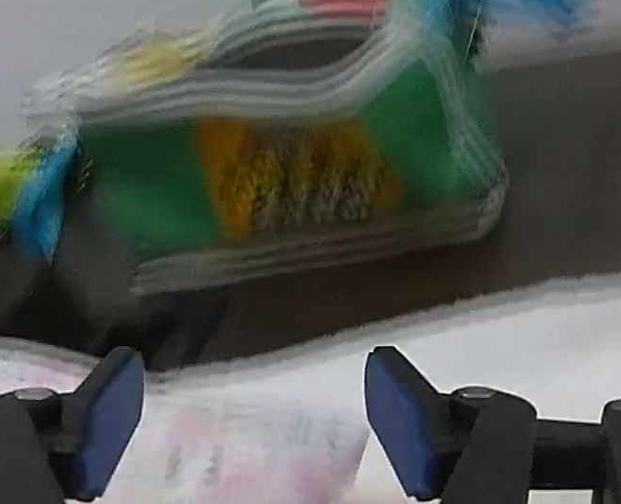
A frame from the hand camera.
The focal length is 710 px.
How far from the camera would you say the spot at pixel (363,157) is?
about 0.411 meters
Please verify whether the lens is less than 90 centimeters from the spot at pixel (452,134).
yes
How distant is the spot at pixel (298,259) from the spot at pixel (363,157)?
about 0.092 meters
